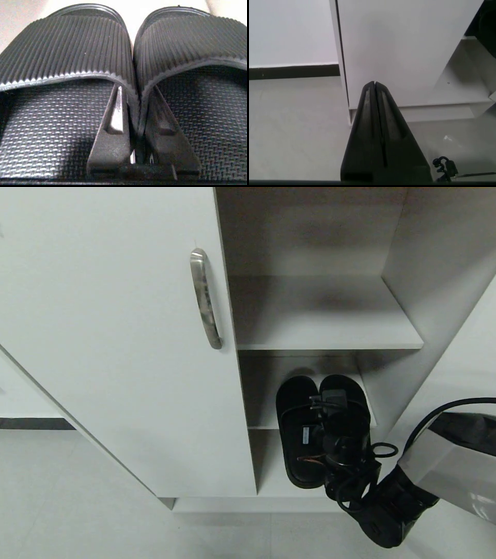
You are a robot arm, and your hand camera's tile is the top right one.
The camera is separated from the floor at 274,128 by 66.4cm.
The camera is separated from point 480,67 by 69.2cm.
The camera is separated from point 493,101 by 64.2cm.
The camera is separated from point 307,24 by 61.6cm.
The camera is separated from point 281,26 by 60.9cm.
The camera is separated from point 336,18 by 31.1cm.
